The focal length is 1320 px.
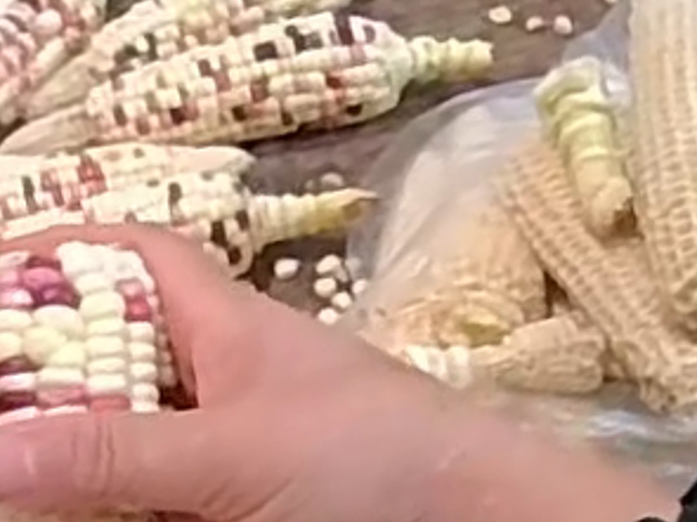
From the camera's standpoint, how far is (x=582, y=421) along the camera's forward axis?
0.395m

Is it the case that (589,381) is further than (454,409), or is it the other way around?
(589,381)

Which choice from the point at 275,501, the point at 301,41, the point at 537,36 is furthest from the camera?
the point at 537,36

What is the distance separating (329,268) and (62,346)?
0.265 meters

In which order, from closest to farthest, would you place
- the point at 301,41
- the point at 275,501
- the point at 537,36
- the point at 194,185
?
the point at 275,501, the point at 194,185, the point at 301,41, the point at 537,36

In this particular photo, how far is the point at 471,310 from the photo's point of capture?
1.391 feet

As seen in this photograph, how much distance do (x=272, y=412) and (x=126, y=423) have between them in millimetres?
32

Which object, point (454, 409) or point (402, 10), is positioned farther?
point (402, 10)

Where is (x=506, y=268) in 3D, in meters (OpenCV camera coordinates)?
(0.051, 0.002, 0.427)

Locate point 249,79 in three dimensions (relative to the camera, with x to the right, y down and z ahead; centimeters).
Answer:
(-4.4, -8.2, 60.7)

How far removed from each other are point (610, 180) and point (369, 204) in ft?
0.591

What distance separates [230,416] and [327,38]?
1.135 feet

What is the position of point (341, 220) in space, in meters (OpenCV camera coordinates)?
(-0.003, -0.017, 0.568)

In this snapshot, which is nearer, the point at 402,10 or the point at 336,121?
the point at 336,121

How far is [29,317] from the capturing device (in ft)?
1.046

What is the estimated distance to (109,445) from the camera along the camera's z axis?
0.297m

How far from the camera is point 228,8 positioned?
0.649 meters

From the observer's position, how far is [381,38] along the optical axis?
621 mm

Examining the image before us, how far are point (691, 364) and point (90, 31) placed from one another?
38.2cm

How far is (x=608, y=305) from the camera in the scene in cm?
40.8

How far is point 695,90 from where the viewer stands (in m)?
0.409

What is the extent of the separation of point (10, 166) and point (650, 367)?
1.005 feet

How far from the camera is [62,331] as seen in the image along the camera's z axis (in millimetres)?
319
